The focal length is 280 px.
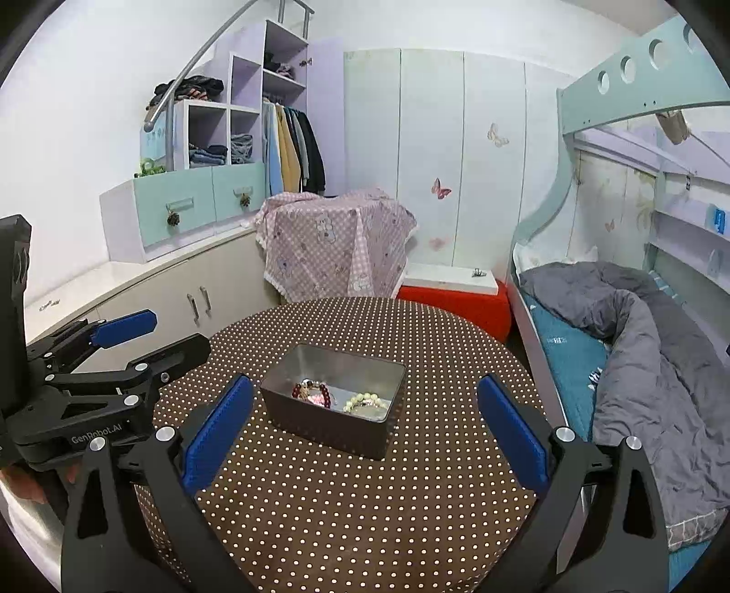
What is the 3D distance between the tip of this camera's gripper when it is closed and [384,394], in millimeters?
222

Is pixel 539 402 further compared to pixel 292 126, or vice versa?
pixel 292 126

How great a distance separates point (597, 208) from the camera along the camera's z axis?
125.2 cm

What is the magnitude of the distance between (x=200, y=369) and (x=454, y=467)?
1.259 feet

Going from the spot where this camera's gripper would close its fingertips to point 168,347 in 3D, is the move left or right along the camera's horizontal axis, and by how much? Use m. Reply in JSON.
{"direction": "left", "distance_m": 0.101}

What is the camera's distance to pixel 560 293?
1.086 meters

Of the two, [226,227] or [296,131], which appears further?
[296,131]

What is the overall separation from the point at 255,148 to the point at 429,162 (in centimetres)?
98.2

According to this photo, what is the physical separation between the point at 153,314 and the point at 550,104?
197.6cm

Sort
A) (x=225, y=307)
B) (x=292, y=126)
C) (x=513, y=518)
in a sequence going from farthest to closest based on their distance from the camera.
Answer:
(x=292, y=126) → (x=225, y=307) → (x=513, y=518)

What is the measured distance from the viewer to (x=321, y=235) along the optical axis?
1.128m

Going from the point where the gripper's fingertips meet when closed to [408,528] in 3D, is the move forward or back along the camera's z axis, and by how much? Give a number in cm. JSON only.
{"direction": "forward", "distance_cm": 5.6}

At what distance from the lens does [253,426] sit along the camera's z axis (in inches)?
11.57

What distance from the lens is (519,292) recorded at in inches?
52.66

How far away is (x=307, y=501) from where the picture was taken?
0.212 m

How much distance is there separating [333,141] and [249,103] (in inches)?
23.44

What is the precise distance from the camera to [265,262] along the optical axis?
122.2 centimetres

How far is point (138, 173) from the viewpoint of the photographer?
81.5cm

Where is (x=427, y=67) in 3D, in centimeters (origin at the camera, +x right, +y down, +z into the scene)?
(38.6, -138.3, 124.3)

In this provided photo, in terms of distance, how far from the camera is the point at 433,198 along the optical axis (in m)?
1.601

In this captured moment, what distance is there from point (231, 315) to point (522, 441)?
44.57 inches

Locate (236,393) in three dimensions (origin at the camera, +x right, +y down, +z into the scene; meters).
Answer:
(-0.047, 0.036, 0.093)

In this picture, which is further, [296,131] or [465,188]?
[465,188]

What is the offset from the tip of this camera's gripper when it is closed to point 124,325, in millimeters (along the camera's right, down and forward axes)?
(-175, -16, 21)

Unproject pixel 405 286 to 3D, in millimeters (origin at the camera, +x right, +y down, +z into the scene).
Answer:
(231, -60, 1545)

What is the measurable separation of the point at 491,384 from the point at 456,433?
0.755ft

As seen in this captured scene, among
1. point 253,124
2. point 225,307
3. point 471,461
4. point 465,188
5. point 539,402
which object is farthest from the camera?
point 465,188
